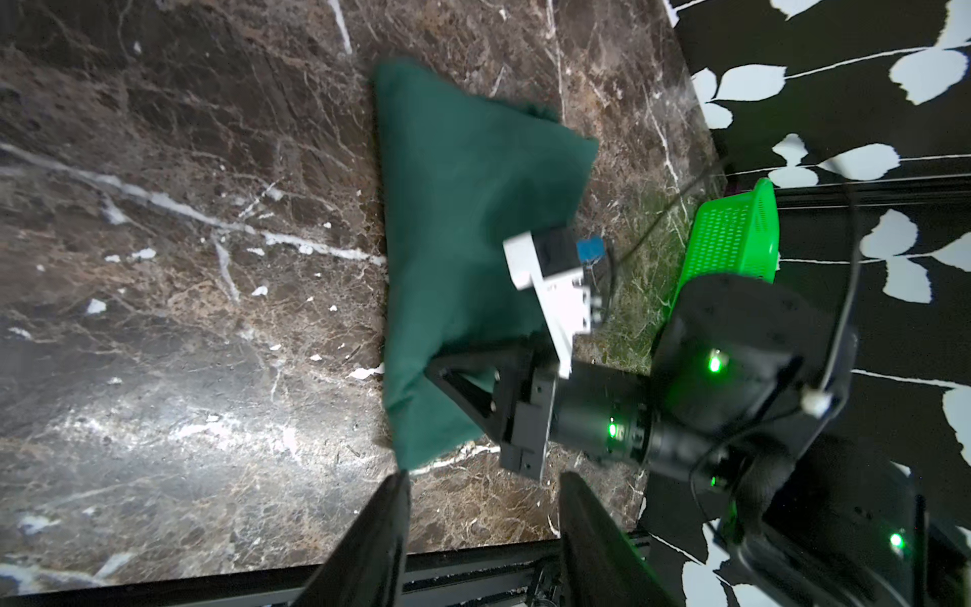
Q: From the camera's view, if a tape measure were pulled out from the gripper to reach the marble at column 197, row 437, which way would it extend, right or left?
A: left
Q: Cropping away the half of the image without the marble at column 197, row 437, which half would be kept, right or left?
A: left
